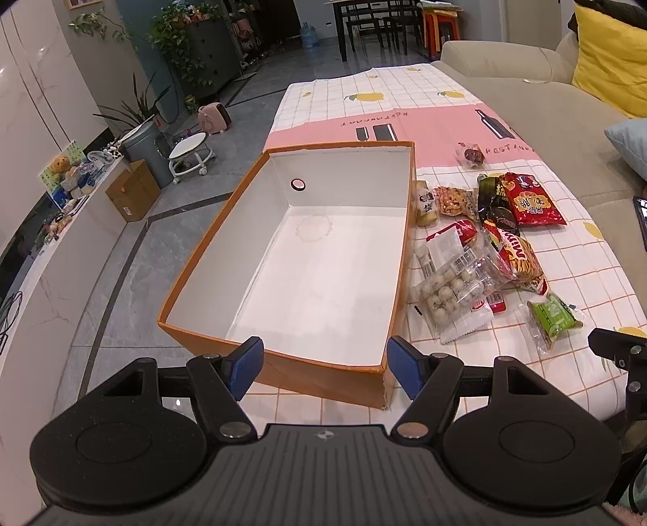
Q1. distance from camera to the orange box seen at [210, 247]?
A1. About 324 millimeters.

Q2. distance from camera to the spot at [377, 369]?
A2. About 188 millimeters.

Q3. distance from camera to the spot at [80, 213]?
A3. About 1142 millimeters.

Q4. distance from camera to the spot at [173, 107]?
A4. About 2347 millimeters.

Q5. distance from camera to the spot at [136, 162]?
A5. About 1449 millimeters.

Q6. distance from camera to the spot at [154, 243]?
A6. About 1288 millimeters.

